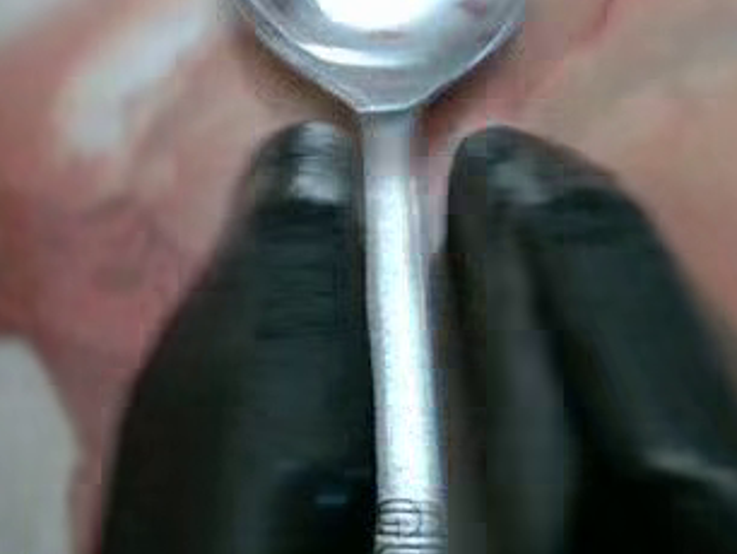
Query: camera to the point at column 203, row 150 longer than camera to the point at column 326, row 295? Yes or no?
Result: yes
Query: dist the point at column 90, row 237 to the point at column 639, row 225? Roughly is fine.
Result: Looks like 6 cm.
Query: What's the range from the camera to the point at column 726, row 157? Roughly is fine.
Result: Somewhere near 12 cm.
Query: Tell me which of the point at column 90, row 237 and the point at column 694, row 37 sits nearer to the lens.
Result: The point at column 90, row 237 is closer to the camera.
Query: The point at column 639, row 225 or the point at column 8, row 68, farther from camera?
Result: It would be the point at column 8, row 68.
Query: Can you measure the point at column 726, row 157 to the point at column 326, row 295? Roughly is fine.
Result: It comes to 7 cm.
